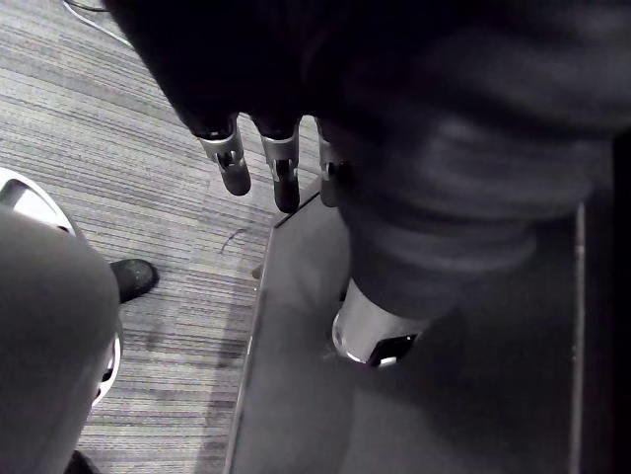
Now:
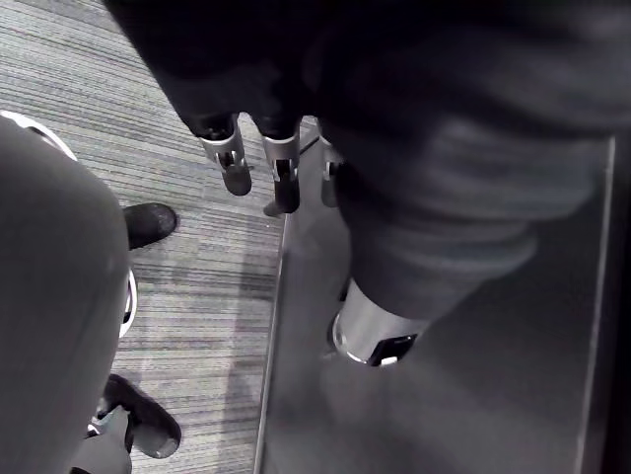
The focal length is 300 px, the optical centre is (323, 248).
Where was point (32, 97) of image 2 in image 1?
[30, 161]
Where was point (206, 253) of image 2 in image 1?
[186, 317]
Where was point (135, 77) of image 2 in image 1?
[135, 146]
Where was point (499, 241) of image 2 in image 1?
on the gripper
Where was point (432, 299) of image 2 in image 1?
on the gripper
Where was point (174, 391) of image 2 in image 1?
out of view
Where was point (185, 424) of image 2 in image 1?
out of view
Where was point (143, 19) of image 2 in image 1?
on the gripper
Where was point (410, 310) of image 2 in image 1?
on the gripper
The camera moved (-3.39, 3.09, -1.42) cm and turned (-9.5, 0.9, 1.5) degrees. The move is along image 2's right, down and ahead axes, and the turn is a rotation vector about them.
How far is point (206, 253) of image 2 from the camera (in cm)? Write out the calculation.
In image 1: (186, 317)
Lens distortion: small
With the camera's turn undone = (186, 317) rotated by (9.5, -0.9, -1.5) degrees = (185, 270)
Shift in x = 185 - 206 = -21 px
Pixels from centre = 185 - 323 = -138 px
Depth = (focal length * move right - pixels from centre * move ahead) / shift = (300 * (-3.39) - (-138) * (-1.42)) / (-21) = (-1017 - 195.96) / (-21) = -1212.96 / (-21) = 57.8 cm
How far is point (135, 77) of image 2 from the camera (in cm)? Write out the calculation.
In image 1: (135, 146)
Lens distortion: small
With the camera's turn undone = (135, 146) rotated by (9.5, -0.9, -1.5) degrees = (111, 91)
Shift in x = 111 - 135 = -24 px
Pixels from centre = 111 - 323 = -212 px
Depth = (focal length * move right - pixels from centre * move ahead) / shift = (300 * (-3.39) - (-212) * (-1.42)) / (-24) = (-1017 - 301.04) / (-24) = -1318.04 / (-24) = 54.9 cm
